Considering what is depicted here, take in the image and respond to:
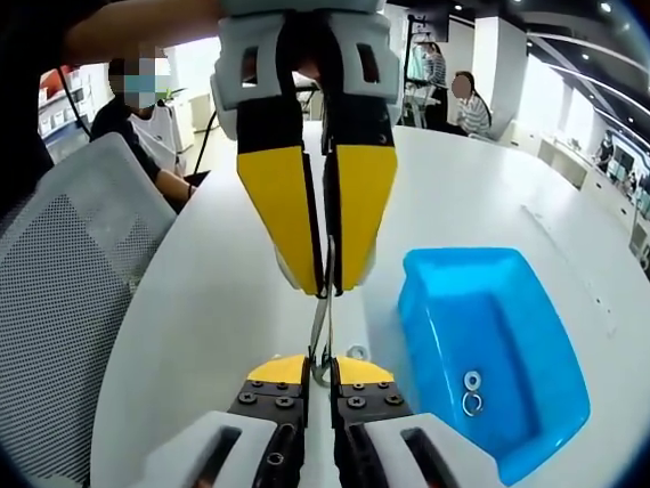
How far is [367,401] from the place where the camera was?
69mm

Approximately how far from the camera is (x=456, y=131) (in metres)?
1.804

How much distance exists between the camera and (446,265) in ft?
0.548

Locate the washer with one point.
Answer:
[358,354]

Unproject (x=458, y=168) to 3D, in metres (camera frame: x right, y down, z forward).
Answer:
(0.281, -0.161, 0.433)

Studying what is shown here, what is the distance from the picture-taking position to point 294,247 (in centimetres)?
7.0

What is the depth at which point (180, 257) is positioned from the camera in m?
0.227

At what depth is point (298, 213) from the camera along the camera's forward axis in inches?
2.72

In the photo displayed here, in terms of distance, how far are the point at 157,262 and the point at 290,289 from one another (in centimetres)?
15.5

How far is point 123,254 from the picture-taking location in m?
0.208

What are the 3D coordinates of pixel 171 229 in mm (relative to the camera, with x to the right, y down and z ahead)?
(-194, -19, 261)

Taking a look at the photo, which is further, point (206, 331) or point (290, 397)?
point (206, 331)

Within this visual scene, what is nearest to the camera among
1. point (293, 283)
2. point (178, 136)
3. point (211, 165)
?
point (293, 283)

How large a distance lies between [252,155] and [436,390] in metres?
0.143

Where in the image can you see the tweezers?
(319, 330)

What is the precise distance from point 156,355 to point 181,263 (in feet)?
0.339

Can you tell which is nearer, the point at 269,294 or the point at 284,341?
the point at 284,341

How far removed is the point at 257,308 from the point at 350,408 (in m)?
0.136

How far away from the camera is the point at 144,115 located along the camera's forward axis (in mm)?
534
